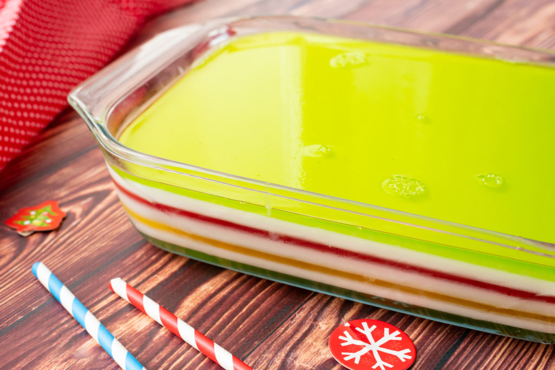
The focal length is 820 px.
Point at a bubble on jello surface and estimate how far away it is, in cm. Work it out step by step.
Pixel: (403, 186)
Edges: (382, 184), (425, 189)
Apparent size = √((425 - 382)² + (189 - 184)²) = 43 px
True size ≈ 2.0 cm
Distance = focal length × true size / apparent size = 820 × 2.0 / 43 = 38.1 cm
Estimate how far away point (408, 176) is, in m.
0.379
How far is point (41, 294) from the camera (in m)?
0.401
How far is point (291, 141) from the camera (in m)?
0.398
